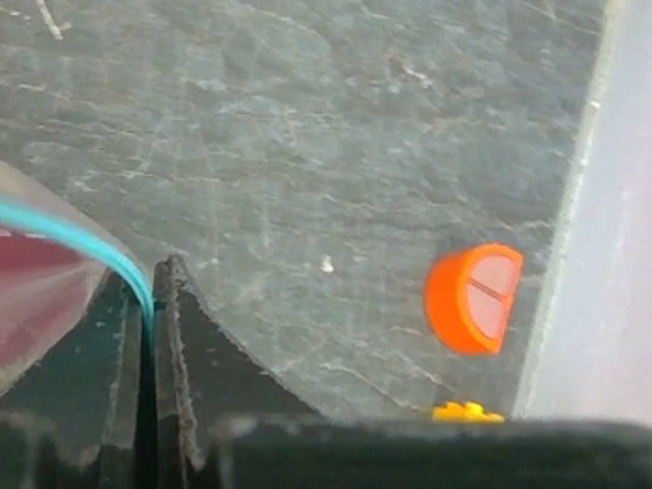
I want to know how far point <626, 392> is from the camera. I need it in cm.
53.8 centimeters.
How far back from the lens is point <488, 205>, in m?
0.556 meters, roughly.
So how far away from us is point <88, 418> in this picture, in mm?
Looks like 76 millimeters.
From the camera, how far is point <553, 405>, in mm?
552 millimeters.
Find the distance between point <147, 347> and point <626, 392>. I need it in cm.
It's about 48.3 centimeters.
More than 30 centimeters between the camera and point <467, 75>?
yes
